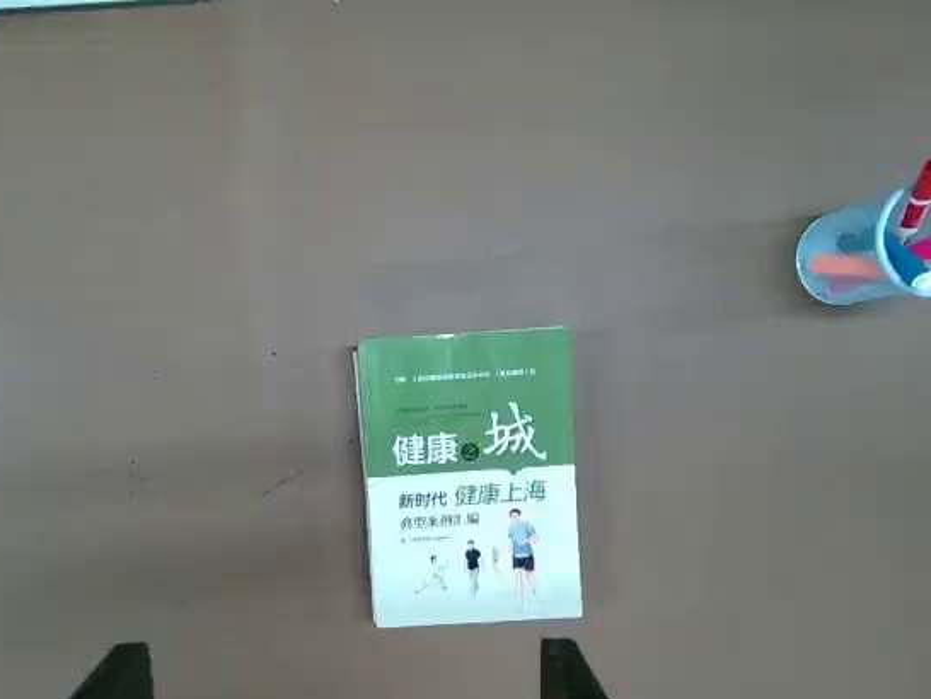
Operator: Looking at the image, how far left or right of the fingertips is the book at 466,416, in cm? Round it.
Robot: right by 7 centimetres
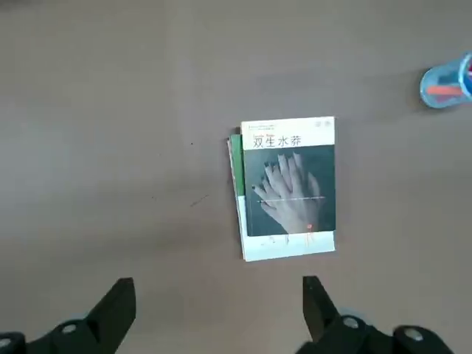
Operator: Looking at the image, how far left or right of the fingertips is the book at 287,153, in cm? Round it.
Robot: right by 10 centimetres
